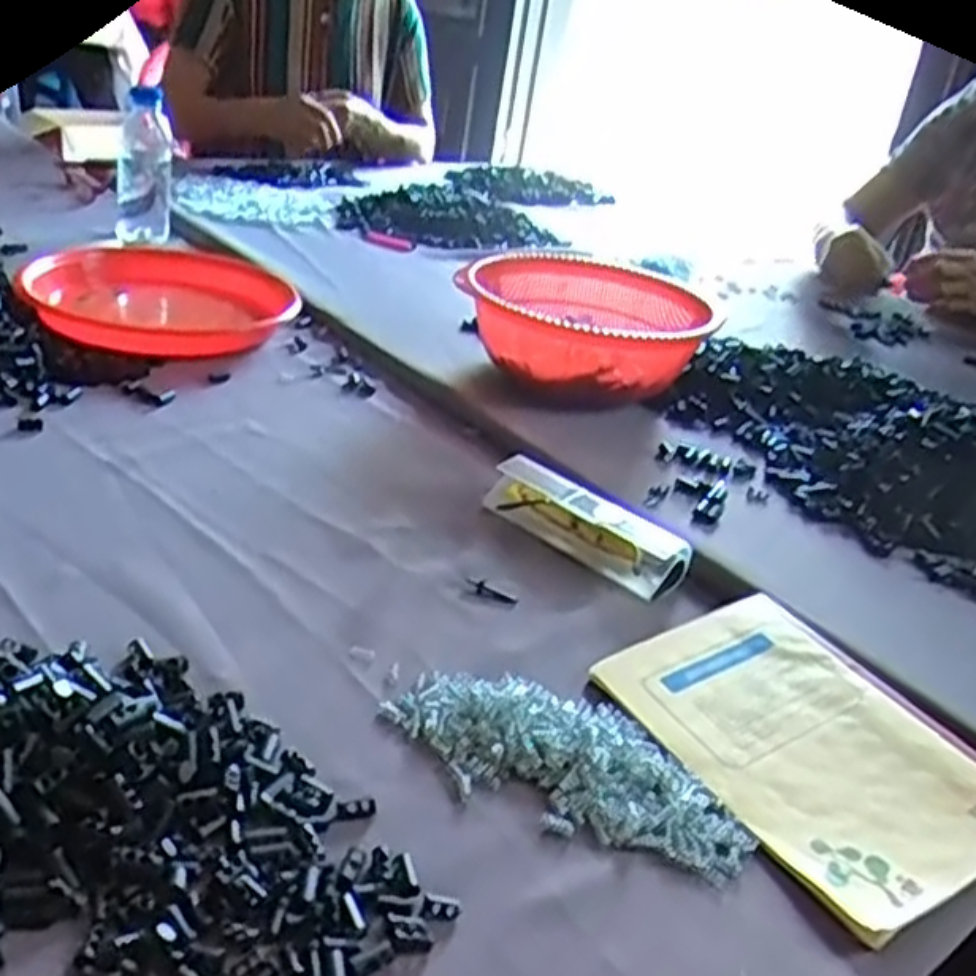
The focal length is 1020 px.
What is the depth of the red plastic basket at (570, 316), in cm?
96.1
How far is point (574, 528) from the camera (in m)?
0.704
